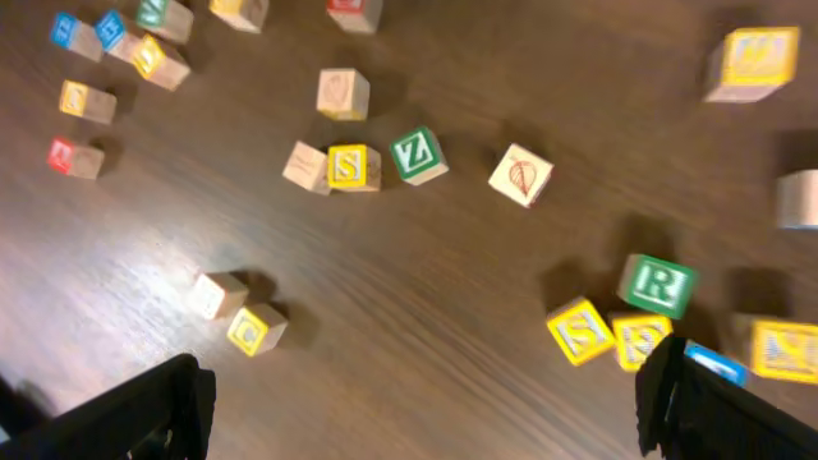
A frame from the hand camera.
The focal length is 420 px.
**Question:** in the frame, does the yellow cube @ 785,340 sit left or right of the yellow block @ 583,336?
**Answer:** right

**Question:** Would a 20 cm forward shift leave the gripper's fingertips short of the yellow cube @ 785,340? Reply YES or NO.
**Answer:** NO

